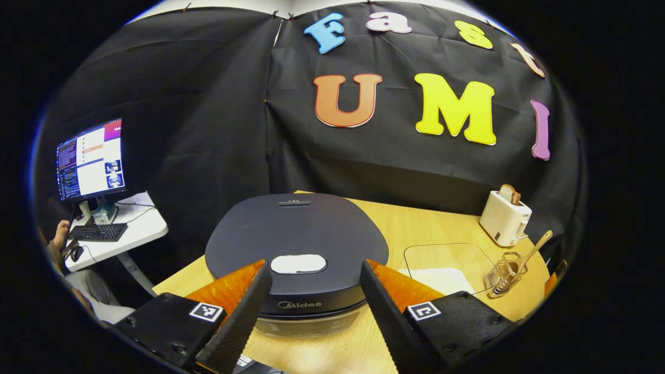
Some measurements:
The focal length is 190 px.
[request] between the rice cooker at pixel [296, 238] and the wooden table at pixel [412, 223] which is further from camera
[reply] the wooden table
